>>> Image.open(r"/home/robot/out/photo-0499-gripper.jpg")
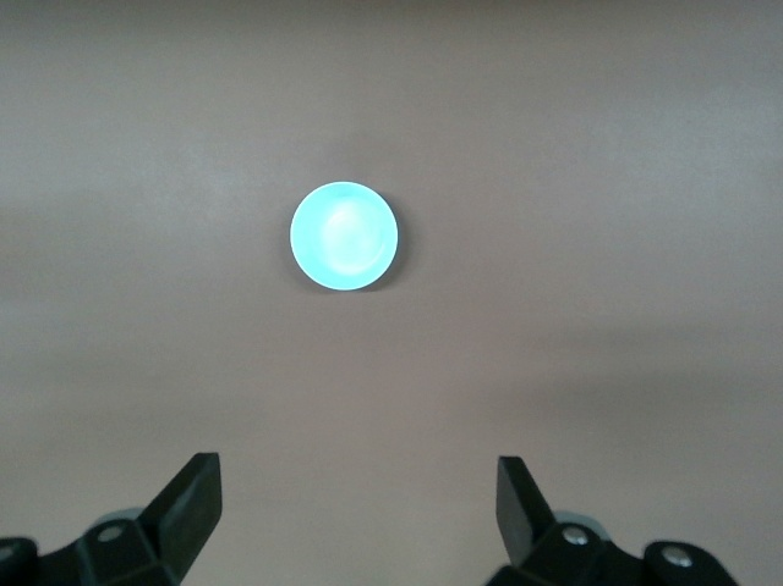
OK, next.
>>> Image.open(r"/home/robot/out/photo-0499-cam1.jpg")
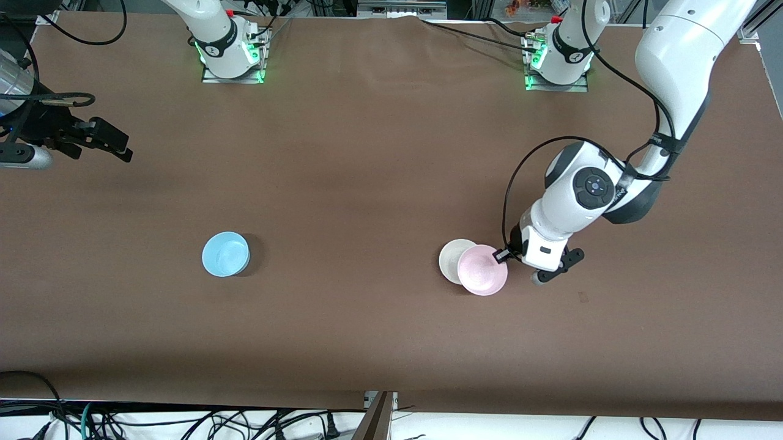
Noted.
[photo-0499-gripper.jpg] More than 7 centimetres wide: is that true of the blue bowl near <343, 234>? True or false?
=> true
